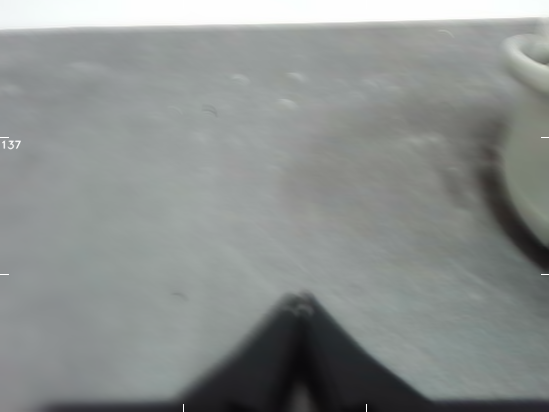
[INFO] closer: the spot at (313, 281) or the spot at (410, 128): The spot at (313, 281)
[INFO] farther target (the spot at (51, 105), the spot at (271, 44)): The spot at (271, 44)
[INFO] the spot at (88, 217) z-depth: 32.9cm
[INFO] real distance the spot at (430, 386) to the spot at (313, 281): 8.6cm
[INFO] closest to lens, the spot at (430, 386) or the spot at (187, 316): The spot at (430, 386)
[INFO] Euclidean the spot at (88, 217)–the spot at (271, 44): 37.9cm
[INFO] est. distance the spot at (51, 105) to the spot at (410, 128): 34.0cm
